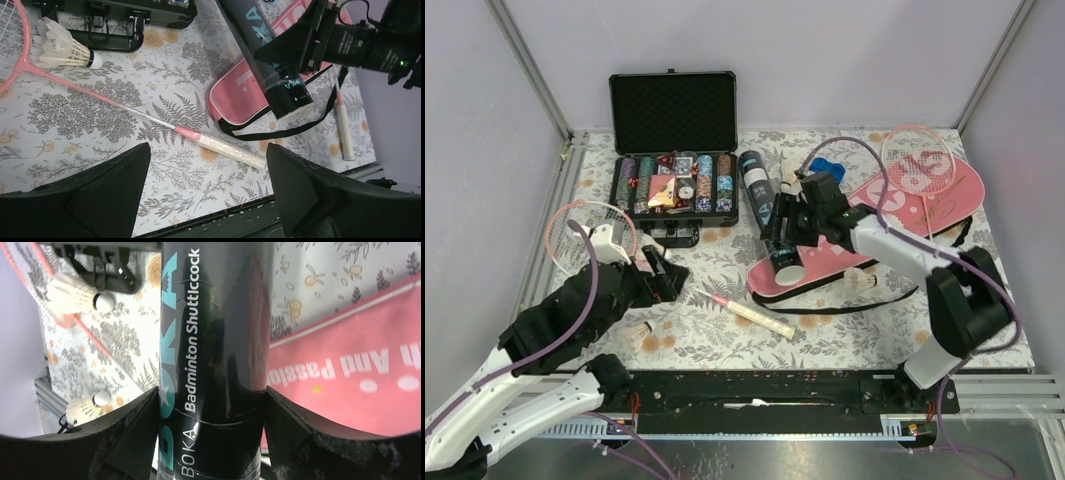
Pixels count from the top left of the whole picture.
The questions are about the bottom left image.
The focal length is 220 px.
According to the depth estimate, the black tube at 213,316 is 0.101 m from the camera.
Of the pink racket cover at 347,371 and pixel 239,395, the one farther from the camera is the pink racket cover at 347,371.
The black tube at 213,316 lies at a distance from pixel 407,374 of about 0.153 m.
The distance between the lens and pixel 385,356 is 0.158 m.
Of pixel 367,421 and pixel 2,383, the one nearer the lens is pixel 367,421.
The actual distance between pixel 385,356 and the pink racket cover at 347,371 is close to 0.028 m.
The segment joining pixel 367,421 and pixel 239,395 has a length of 0.141 m.
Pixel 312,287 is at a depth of 0.189 m.
